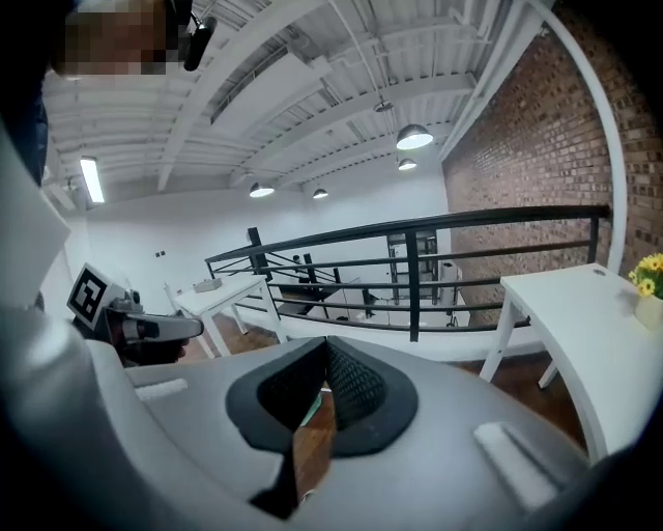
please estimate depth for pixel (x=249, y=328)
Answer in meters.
1.77 metres.
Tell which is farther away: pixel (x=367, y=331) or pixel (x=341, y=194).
Pixel (x=341, y=194).
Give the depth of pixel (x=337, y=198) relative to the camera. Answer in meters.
5.85 metres.
